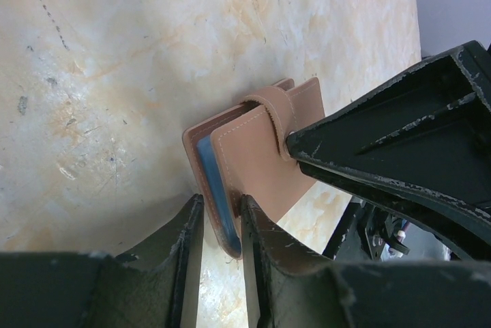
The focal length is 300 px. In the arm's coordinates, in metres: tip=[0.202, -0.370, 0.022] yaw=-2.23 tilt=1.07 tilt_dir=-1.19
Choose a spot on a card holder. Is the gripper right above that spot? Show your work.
Card holder: pixel (241, 160)
Spot straight below the gripper: (221, 202)
Error right in the image ≈ 0.006 m
Error up in the image ≈ 0.020 m
Image right, in the arm's axes = (cos(yaw), sin(yaw)) = (cos(-2.23), sin(-2.23)) = (-0.612, -0.790)
Image up, in the arm's axes = (-sin(yaw), cos(yaw)) = (0.790, -0.612)
Move = error right · image right + error up · image up = 0.006 · (-0.612, -0.790) + 0.020 · (0.790, -0.612) = (0.012, -0.017) m
Target = tip + move = (0.202, -0.370) + (0.012, -0.017) = (0.214, -0.387) m
Length of the move = √(0.012² + (-0.017)²) = 0.021 m
Lined up (within 0.02 m)? 0.021 ≥ 0.02, so no
